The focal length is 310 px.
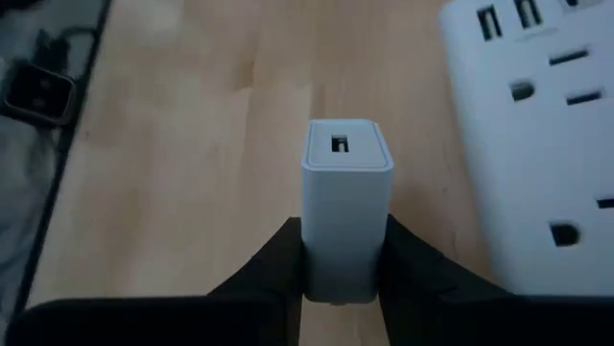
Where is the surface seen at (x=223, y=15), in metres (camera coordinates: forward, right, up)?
(0.226, -0.064, 0.115)

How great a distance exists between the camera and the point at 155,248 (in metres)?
0.189

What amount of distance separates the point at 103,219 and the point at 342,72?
197 millimetres

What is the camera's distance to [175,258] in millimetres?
180

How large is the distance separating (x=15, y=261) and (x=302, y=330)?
0.880ft

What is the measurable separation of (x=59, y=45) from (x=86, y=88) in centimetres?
4.1

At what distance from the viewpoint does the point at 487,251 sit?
111 mm

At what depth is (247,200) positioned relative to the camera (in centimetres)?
16.8

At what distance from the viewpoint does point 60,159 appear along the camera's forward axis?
27.8cm

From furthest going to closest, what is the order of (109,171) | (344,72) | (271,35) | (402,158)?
(109,171) → (271,35) → (344,72) → (402,158)

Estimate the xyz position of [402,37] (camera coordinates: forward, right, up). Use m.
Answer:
(0.152, 0.045, 0.067)

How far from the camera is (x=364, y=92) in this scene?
15.4cm

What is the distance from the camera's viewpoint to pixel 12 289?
0.249 metres

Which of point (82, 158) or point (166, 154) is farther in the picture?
point (82, 158)

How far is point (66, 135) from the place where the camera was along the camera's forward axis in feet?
0.915

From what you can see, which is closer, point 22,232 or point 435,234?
point 435,234

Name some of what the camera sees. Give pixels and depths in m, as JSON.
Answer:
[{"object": "small white charger block", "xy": [347, 163], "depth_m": 0.075}]

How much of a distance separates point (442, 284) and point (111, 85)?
12.30 inches
